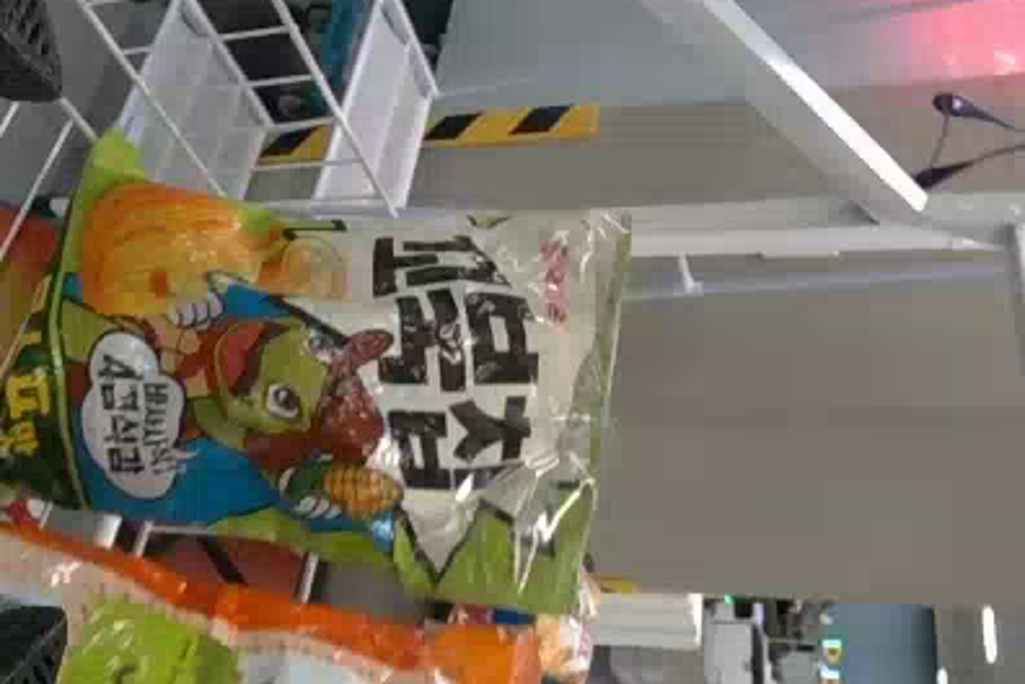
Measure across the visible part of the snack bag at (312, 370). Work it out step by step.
Real size ≈ 19.6 cm
Edge pixels: (30, 324), (602, 419)
Size in the image = √((602 − 30)² + (419 − 324)²) = 580 px
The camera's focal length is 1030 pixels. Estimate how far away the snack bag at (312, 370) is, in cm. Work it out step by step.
Depth = focal length × real size / size in the image = 1030 × 19.6 / 580 = 34.8 cm
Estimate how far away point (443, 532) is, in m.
0.335
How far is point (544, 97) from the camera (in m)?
2.027
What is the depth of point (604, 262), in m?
0.392
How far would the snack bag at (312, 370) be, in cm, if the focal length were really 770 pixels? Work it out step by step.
Depth = focal length × real size / size in the image = 770 × 19.6 / 580 = 26.0 cm
